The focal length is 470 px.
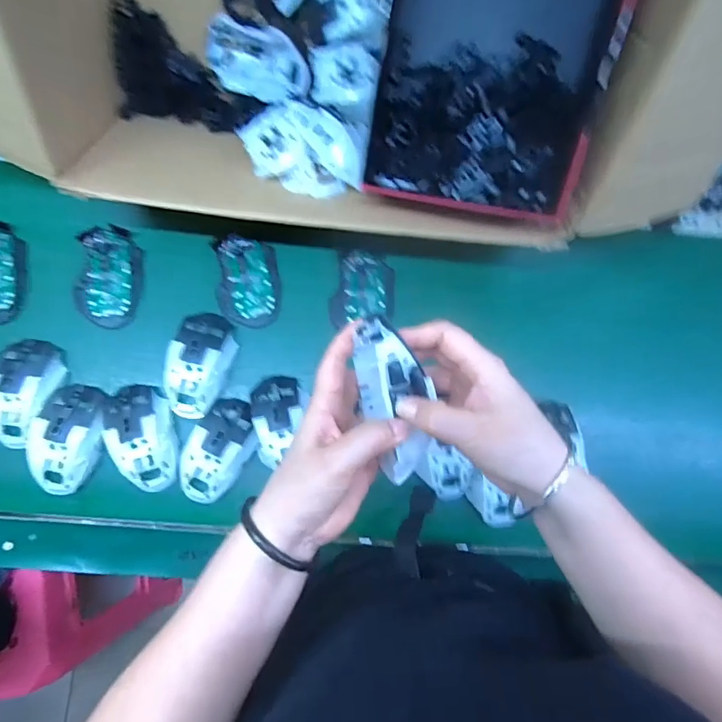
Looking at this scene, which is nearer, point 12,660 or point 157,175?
point 157,175

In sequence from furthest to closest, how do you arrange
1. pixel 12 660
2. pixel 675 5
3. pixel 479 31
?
pixel 12 660 → pixel 479 31 → pixel 675 5

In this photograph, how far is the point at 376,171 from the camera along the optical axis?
0.458m

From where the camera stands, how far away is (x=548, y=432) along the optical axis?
28.6 centimetres

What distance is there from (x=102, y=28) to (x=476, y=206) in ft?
1.420

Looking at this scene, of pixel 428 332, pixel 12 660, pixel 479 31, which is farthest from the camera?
pixel 12 660

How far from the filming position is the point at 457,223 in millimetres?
512

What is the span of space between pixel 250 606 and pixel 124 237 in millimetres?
453

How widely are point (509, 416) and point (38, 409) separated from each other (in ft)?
1.575

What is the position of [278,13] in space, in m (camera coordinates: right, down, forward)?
(-0.084, -0.353, 0.478)

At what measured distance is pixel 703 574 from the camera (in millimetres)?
601

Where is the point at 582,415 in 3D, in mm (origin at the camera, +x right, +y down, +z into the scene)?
(317, 79, 675)

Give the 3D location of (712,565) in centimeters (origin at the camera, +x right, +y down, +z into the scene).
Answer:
(44.5, 25.9, 59.5)

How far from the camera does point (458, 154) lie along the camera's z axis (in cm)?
45.5

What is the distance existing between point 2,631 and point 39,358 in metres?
0.528

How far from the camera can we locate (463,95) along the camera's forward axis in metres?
0.453

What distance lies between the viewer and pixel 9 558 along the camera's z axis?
50.1 cm

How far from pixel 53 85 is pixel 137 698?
49.0cm

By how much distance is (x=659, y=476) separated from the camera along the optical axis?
0.624 metres

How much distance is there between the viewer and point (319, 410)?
1.004ft

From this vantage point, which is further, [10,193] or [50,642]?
[50,642]

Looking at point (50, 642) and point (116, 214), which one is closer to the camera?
point (116, 214)

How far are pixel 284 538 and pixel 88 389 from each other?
0.355 metres
